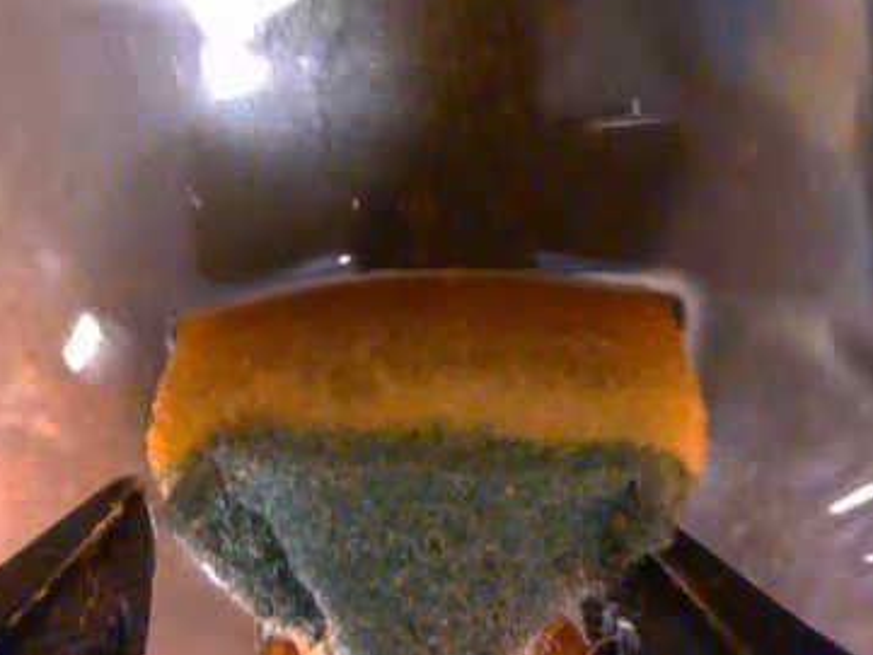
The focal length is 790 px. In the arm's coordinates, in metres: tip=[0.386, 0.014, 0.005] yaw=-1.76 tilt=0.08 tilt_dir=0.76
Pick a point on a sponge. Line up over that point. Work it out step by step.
Sponge: at (426, 431)
Where the gripper would land: (361, 524)
Offset right in the image ≈ 0.007 m
Offset up in the image ≈ 0.027 m
Image right, in the arm's axes = (cos(yaw), sin(yaw)) = (cos(-1.76), sin(-1.76)) = (-0.188, -0.982)
Image up, in the arm's axes = (-sin(yaw), cos(yaw)) = (0.982, -0.188)
Move = offset right × image right + offset up × image up = 0.007 × (-0.188, -0.982) + 0.027 × (0.982, -0.188) = (0.025, -0.012) m
Target = tip + move = (0.386, 0.014) + (0.025, -0.012) = (0.411, 0.002) m
Length of the move = √(0.025² + (-0.012)²) = 0.028 m
Already lined up (within 0.02 m)? 0.028 ≥ 0.02, so no
